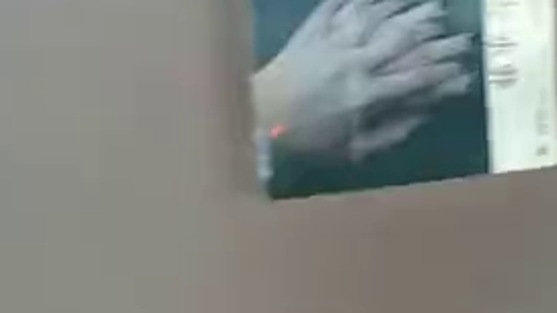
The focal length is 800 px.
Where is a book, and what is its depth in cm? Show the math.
Pixel: (405, 62)
Opposite edges: (251, 77), (555, 56)
Apparent size = √((555 - 251)² + (77 - 56)²) = 305 px
True size ≈ 21.0 cm
Distance from the camera = focal length × true size / apparent size = 800 × 21.0 / 305 = 55.1 cm
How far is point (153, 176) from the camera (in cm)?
55.1
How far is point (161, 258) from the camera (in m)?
0.564
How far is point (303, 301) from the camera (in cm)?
58.7
